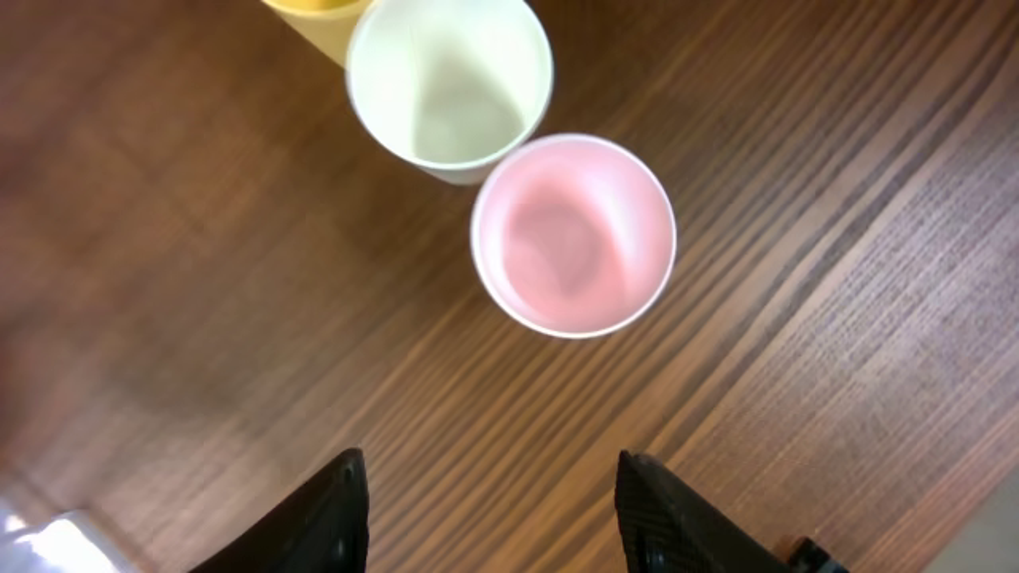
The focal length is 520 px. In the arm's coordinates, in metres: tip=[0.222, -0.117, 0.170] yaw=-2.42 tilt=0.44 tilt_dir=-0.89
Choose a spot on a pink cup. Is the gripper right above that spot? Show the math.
Pink cup: pixel (570, 220)
Going straight down, the gripper lands at: (499, 354)
Gap right in the picture ≈ 0.037 m
Gap up in the picture ≈ 0.071 m
Picture right, in the arm's axes = (cos(yaw), sin(yaw)) = (cos(-2.42), sin(-2.42)) = (-0.751, -0.661)
Picture up, in the arm's axes = (-sin(yaw), cos(yaw)) = (0.661, -0.751)
Move = gap right × picture right + gap up × picture up = 0.037 × (-0.751, -0.661) + 0.071 × (0.661, -0.751) = (0.019, -0.078) m
Goal = tip + move = (0.222, -0.117) + (0.019, -0.078) = (0.241, -0.195) m
Distance to move = √(0.019² + (-0.078)²) = 0.080 m
Lined up (within 0.02 m)? 0.080 ≥ 0.02, so no
